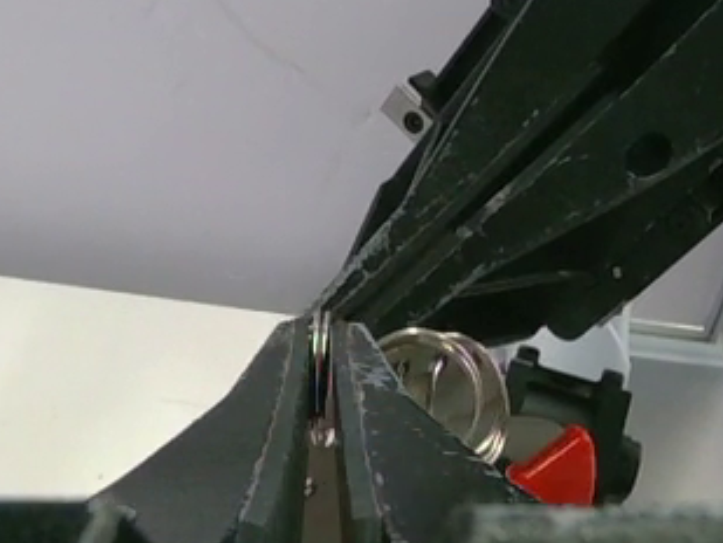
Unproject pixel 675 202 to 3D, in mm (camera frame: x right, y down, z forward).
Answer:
(66, -15, 195)

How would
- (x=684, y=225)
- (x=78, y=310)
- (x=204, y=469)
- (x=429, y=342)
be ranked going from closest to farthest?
1. (x=204, y=469)
2. (x=429, y=342)
3. (x=684, y=225)
4. (x=78, y=310)

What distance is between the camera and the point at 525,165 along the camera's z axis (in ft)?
0.578

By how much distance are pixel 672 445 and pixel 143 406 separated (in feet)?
1.321

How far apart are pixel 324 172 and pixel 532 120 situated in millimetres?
619

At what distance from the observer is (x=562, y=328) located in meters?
0.220

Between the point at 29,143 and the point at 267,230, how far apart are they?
0.217m

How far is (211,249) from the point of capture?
81.8 cm

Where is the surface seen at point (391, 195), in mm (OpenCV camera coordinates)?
(7, -18, 217)

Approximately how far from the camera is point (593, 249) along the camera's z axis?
0.200 meters

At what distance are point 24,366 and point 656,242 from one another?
57.1cm

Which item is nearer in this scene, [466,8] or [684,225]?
[684,225]

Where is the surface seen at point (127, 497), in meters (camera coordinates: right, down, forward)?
(-0.020, 0.019, 0.079)

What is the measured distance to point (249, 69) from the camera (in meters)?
0.741

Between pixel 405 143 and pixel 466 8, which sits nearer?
pixel 466 8

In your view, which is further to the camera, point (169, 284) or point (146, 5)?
point (169, 284)

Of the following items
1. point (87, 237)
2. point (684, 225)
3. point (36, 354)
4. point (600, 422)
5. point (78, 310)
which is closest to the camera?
point (684, 225)

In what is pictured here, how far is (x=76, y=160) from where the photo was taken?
775 mm

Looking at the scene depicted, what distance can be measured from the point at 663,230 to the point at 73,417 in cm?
52.3

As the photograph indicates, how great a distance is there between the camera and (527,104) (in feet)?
0.572

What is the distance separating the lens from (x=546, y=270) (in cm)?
19.5

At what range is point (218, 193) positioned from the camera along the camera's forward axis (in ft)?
2.604

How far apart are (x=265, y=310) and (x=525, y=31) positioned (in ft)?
2.263
